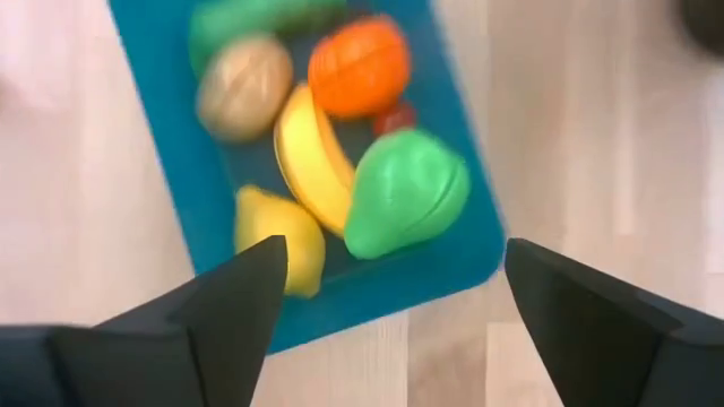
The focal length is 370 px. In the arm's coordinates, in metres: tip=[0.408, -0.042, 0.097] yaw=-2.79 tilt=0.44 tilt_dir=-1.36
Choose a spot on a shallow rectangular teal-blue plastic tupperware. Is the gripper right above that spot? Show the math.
Shallow rectangular teal-blue plastic tupperware: at (370, 288)
Spot straight below the gripper: (375, 252)
Gap right in the picture ≈ 0.000 m
Gap up in the picture ≈ -0.021 m
Picture right, in the arm's axes = (cos(yaw), sin(yaw)) = (cos(-2.79), sin(-2.79)) = (-0.939, -0.344)
Picture up, in the arm's axes = (-sin(yaw), cos(yaw)) = (0.344, -0.939)
Move = gap right × picture right + gap up × picture up = 0.000 × (-0.939, -0.344) + (-0.021) × (0.344, -0.939) = (-0.007, 0.020) m
Target = tip + move = (0.408, -0.042) + (-0.007, 0.020) = (0.401, -0.022) m
Length of the move = √((-0.007)² + 0.020²) = 0.021 m
Lined up (within 0.02 m)? 0.021 ≥ 0.02, so no
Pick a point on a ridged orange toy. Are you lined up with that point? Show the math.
Ridged orange toy: at (360, 62)
Spot straight below the gripper: (375, 252)
Gap right in the picture ≈ -0.007 m
Gap up in the picture ≈ 0.088 m
Picture right, in the arm's axes = (cos(yaw), sin(yaw)) = (cos(-2.79), sin(-2.79)) = (-0.939, -0.344)
Picture up, in the arm's axes = (-sin(yaw), cos(yaw)) = (0.344, -0.939)
Move = gap right × picture right + gap up × picture up = -0.007 × (-0.939, -0.344) + 0.088 × (0.344, -0.939) = (0.037, -0.080) m
Target = tip + move = (0.408, -0.042) + (0.037, -0.080) = (0.445, -0.122) m
Length of the move = √(0.037² + (-0.080)²) = 0.088 m
Lined up (within 0.02 m)? 0.088 ≥ 0.02, so no
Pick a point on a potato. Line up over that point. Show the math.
Potato: at (244, 86)
Spot straight below the gripper: (375, 252)
Gap right in the picture ≈ -0.061 m
Gap up in the picture ≈ 0.078 m
Picture right, in the arm's axes = (cos(yaw), sin(yaw)) = (cos(-2.79), sin(-2.79)) = (-0.939, -0.344)
Picture up, in the arm's axes = (-sin(yaw), cos(yaw)) = (0.344, -0.939)
Move = gap right × picture right + gap up × picture up = -0.061 × (-0.939, -0.344) + 0.078 × (0.344, -0.939) = (0.084, -0.052) m
Target = tip + move = (0.408, -0.042) + (0.084, -0.052) = (0.492, -0.094) m
Length of the move = √(0.084² + (-0.052)²) = 0.099 m
Lined up before moving (within 0.02 m)? 0.099 ≥ 0.02, so no
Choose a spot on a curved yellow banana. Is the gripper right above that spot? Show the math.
Curved yellow banana: at (318, 170)
Spot straight below the gripper: (375, 252)
Gap right in the picture ≈ -0.027 m
Gap up in the picture ≈ 0.040 m
Picture right, in the arm's axes = (cos(yaw), sin(yaw)) = (cos(-2.79), sin(-2.79)) = (-0.939, -0.344)
Picture up, in the arm's axes = (-sin(yaw), cos(yaw)) = (0.344, -0.939)
Move = gap right × picture right + gap up × picture up = -0.027 × (-0.939, -0.344) + 0.040 × (0.344, -0.939) = (0.039, -0.028) m
Target = tip + move = (0.408, -0.042) + (0.039, -0.028) = (0.447, -0.070) m
Length of the move = √(0.039² + (-0.028)²) = 0.048 m
Lined up (within 0.02 m)? 0.048 ≥ 0.02, so no
